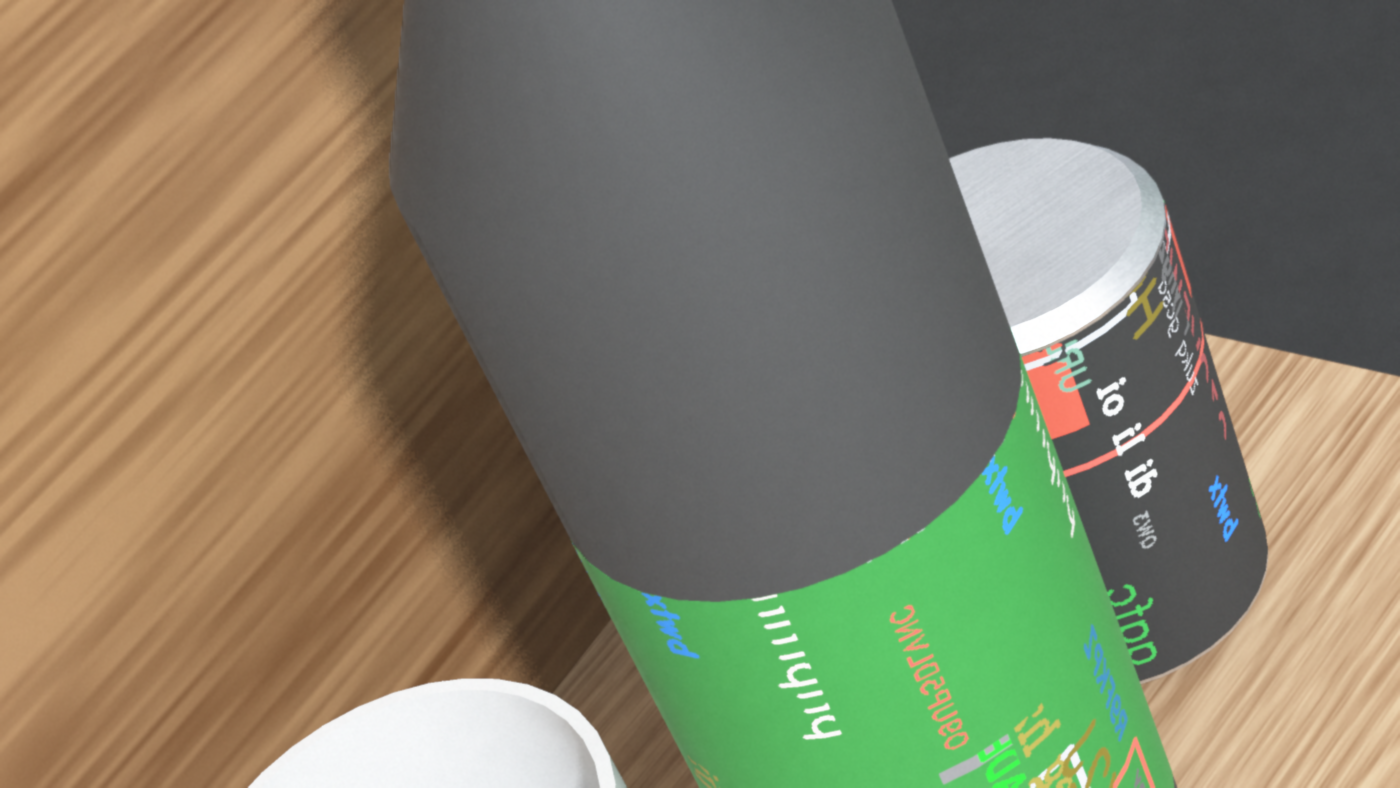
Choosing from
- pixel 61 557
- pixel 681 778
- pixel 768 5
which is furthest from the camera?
pixel 681 778

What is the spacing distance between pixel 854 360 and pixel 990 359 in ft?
0.122

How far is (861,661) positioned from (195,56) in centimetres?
20.6

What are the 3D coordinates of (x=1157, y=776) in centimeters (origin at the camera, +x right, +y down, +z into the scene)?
(9.0, 7.5, 55.4)

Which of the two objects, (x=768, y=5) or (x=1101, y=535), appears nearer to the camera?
(x=768, y=5)

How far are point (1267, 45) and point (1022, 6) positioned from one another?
0.264 meters

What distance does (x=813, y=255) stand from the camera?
44.0 centimetres

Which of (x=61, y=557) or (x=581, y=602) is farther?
(x=581, y=602)

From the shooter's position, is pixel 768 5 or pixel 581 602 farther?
pixel 581 602

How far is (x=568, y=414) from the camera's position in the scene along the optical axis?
0.461m

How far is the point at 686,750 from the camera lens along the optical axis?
530mm

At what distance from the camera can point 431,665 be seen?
0.677 m

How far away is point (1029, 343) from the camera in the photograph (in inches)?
22.85

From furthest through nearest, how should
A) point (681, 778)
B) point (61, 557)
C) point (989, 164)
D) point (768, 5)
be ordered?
point (681, 778) > point (989, 164) > point (61, 557) > point (768, 5)

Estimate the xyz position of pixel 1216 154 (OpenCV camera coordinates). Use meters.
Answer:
(0.424, -0.197, 2.319)

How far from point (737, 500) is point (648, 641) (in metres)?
0.049

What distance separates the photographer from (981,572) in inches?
19.24

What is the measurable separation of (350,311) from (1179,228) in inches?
66.67

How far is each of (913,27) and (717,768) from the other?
7.041ft

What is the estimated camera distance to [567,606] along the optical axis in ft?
2.338

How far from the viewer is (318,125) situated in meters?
0.622

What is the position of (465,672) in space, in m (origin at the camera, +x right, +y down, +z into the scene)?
(-0.057, 0.068, 0.687)

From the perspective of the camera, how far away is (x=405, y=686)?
671mm
